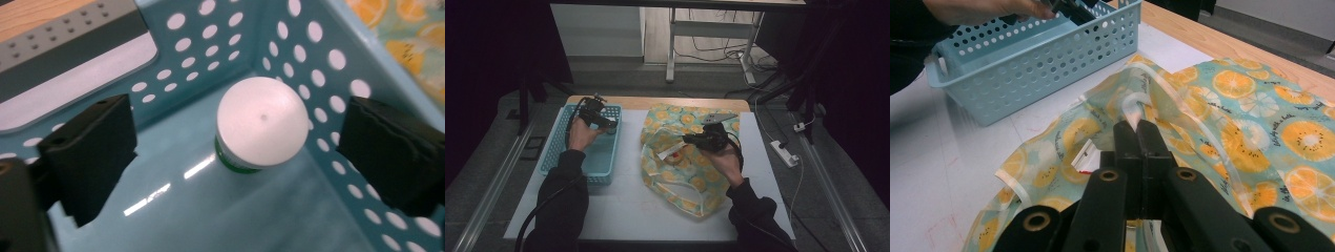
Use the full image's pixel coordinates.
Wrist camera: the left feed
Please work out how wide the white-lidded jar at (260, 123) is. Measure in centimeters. About 3.9cm
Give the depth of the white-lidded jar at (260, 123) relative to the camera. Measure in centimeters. About 9.8cm
